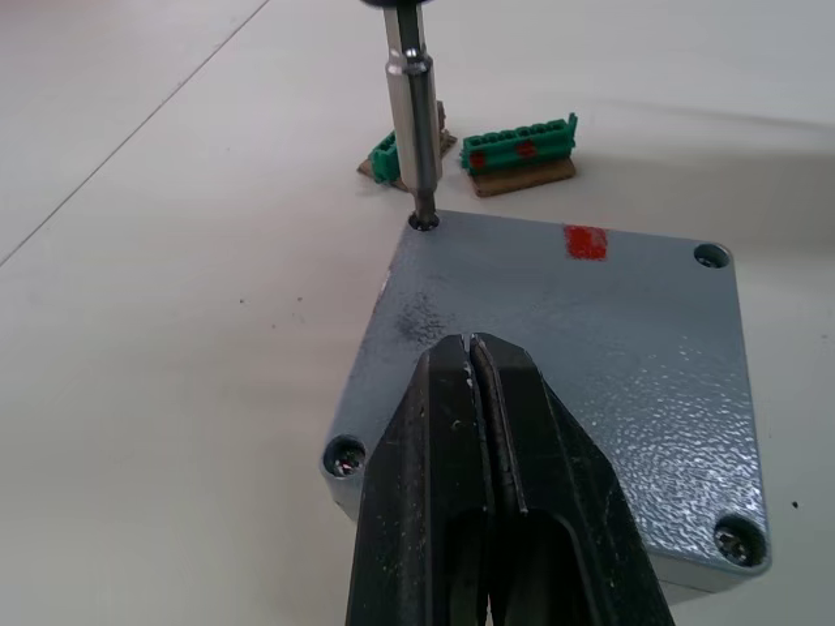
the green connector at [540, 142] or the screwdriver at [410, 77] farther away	The green connector
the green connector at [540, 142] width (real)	1.5cm
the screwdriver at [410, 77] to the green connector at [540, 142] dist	12.9cm
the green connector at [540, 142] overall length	4.8cm
